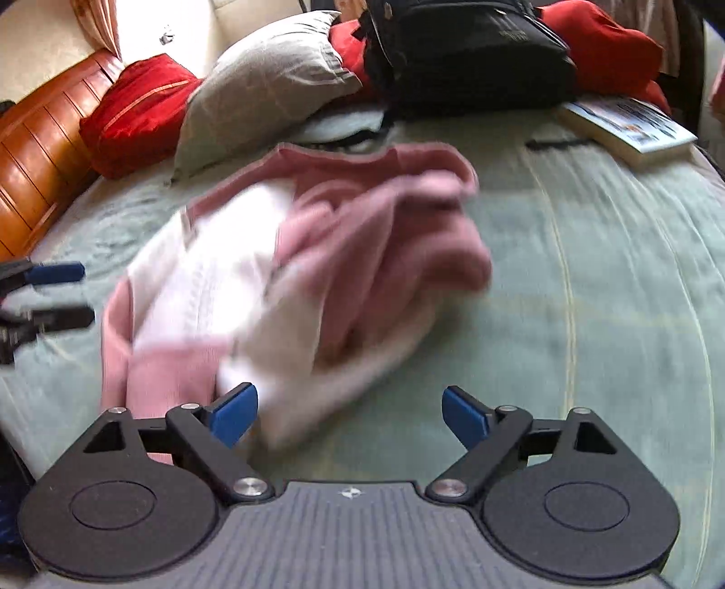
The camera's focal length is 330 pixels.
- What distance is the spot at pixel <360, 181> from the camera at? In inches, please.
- ~14.9 in.
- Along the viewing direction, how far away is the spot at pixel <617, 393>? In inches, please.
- ~7.3 in.
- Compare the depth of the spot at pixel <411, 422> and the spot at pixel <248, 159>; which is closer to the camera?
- The spot at pixel <411, 422>.
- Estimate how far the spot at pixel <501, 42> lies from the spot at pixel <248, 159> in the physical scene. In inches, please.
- ~19.1 in.
